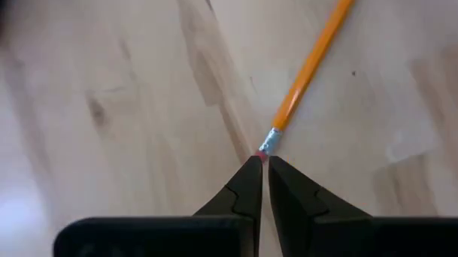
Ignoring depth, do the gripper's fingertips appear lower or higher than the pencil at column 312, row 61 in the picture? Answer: lower
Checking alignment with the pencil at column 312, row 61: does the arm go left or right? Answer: right
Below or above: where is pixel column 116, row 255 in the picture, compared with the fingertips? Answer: below
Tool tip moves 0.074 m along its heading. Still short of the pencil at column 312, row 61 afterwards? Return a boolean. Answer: false
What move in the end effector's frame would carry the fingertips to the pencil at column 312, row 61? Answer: right: 0.028 m / up: 0.042 m / forward: 0.040 m
